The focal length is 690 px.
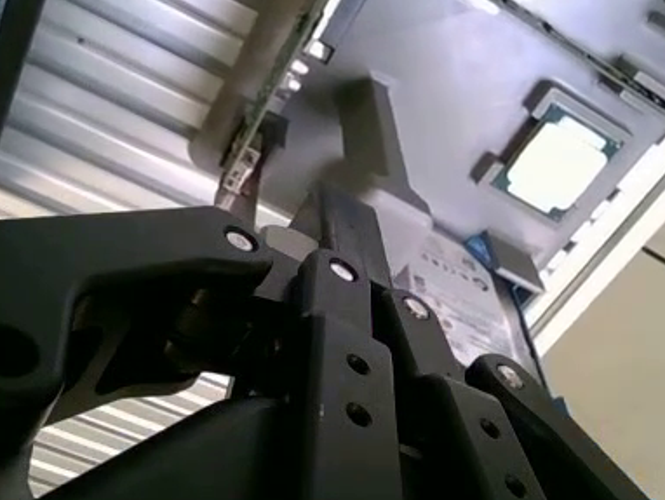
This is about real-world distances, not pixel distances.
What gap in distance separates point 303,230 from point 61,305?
0.259 ft

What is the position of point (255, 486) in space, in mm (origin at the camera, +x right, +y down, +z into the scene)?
(-8, 26, 74)

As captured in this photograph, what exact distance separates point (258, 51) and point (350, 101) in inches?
2.10

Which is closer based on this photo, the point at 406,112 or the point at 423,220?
the point at 423,220

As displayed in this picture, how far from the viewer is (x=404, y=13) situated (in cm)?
33.5

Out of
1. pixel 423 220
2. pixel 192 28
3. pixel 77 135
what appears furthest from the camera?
pixel 77 135

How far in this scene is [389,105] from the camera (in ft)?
1.072

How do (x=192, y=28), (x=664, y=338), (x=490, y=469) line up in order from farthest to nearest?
(x=664, y=338), (x=192, y=28), (x=490, y=469)

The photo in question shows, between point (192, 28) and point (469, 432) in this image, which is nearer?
point (469, 432)

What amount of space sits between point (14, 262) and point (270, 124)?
0.723 ft

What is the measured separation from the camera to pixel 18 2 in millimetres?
314

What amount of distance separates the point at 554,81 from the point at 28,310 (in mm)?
330

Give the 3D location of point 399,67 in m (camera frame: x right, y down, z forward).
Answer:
(0.034, -0.092, 0.349)

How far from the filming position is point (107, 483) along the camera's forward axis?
65mm

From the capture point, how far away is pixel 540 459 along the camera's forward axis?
0.349 ft

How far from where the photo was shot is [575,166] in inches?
14.33

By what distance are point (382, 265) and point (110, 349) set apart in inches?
2.39

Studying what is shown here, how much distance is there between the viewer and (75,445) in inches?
19.57

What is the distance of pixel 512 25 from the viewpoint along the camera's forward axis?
1.115 ft

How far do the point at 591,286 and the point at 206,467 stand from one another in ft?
1.301

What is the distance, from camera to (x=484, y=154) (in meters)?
0.374

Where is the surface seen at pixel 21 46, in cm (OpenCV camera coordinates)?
(-14.9, -9.8, 32.4)

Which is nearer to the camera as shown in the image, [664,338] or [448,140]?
[448,140]
